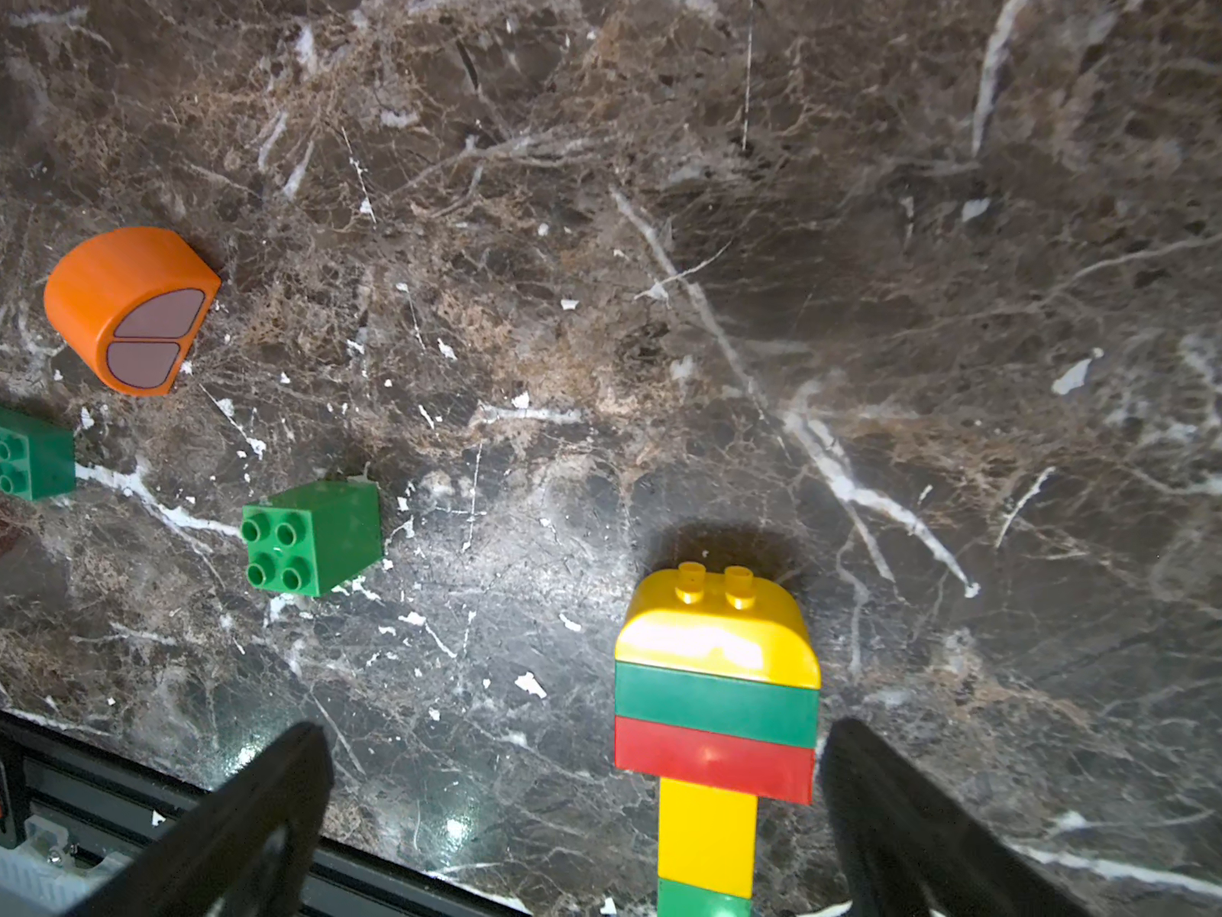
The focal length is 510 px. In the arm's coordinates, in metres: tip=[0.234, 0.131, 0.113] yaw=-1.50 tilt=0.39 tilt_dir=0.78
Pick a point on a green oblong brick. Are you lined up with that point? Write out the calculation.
Green oblong brick: at (743, 708)
Going straight down, the gripper lands at: (650, 552)
Gap right in the image ≈ 0.035 m
Gap up in the image ≈ -0.035 m
Image right, in the arm's axes = (cos(yaw), sin(yaw)) = (cos(-1.50), sin(-1.50)) = (0.071, -0.997)
Image up, in the arm's axes = (-sin(yaw), cos(yaw)) = (0.997, 0.071)
Move = gap right × image right + gap up × image up = 0.035 × (0.071, -0.997) + (-0.035) × (0.997, 0.071) = (-0.032, -0.037) m
Goal = tip + move = (0.234, 0.131) + (-0.032, -0.037) = (0.202, 0.094) m
Distance to move = √((-0.032)² + (-0.037)²) = 0.049 m
Lined up (within 0.02 m)? 0.049 ≥ 0.02, so no
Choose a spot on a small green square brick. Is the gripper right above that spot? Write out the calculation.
Small green square brick: at (311, 533)
Going straight down, the gripper lands at: (650, 552)
Gap right in the image ≈ -0.119 m
Gap up in the image ≈ 0.007 m
Image right, in the arm's axes = (cos(yaw), sin(yaw)) = (cos(-1.50), sin(-1.50)) = (0.071, -0.997)
Image up, in the arm's axes = (-sin(yaw), cos(yaw)) = (0.997, 0.071)
Move = gap right × image right + gap up × image up = -0.119 × (0.071, -0.997) + 0.007 × (0.997, 0.071) = (-0.001, 0.119) m
Goal = tip + move = (0.234, 0.131) + (-0.001, 0.119) = (0.233, 0.250) m
Distance to move = √((-0.001)² + 0.119²) = 0.119 m
Lined up (within 0.02 m)? 0.119 ≥ 0.02, so no
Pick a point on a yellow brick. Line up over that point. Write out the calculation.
Yellow brick: at (708, 819)
Going straight down, the gripper lands at: (650, 552)
Gap right in the image ≈ 0.026 m
Gap up in the image ≈ -0.076 m
Image right, in the arm's axes = (cos(yaw), sin(yaw)) = (cos(-1.50), sin(-1.50)) = (0.071, -0.997)
Image up, in the arm's axes = (-sin(yaw), cos(yaw)) = (0.997, 0.071)
Move = gap right × image right + gap up × image up = 0.026 × (0.071, -0.997) + (-0.076) × (0.997, 0.071) = (-0.074, -0.031) m
Goal = tip + move = (0.234, 0.131) + (-0.074, -0.031) = (0.160, 0.100) m
Distance to move = √((-0.074)² + (-0.031)²) = 0.080 m
Lined up already (within 0.02 m)? 0.080 ≥ 0.02, so no
